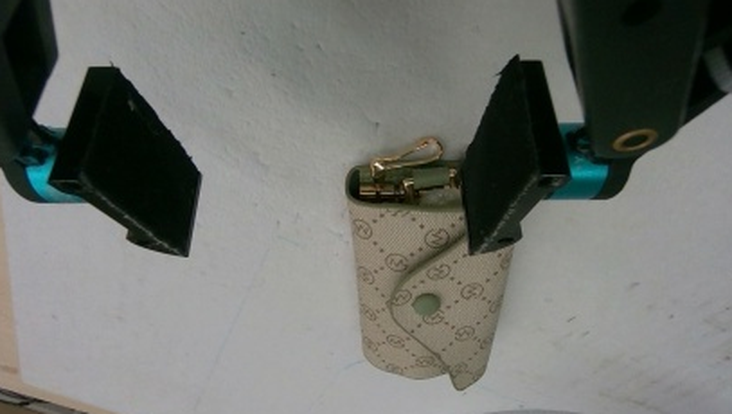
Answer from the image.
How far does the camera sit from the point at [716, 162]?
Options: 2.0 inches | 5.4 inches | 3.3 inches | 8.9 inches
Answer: 5.4 inches
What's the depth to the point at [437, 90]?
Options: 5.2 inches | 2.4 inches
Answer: 5.2 inches
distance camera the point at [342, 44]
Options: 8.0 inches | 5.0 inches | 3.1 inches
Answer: 5.0 inches
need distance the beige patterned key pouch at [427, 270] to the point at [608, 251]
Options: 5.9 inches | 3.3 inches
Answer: 3.3 inches
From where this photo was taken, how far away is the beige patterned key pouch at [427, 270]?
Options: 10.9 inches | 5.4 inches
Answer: 5.4 inches
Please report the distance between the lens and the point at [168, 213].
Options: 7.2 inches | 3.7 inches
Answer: 3.7 inches
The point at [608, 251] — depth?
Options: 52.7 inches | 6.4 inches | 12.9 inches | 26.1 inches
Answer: 6.4 inches
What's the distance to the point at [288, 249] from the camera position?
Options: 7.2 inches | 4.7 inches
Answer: 7.2 inches
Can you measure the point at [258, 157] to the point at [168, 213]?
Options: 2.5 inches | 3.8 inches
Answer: 2.5 inches
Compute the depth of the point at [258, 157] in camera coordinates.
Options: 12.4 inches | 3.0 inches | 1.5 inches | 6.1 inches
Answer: 6.1 inches
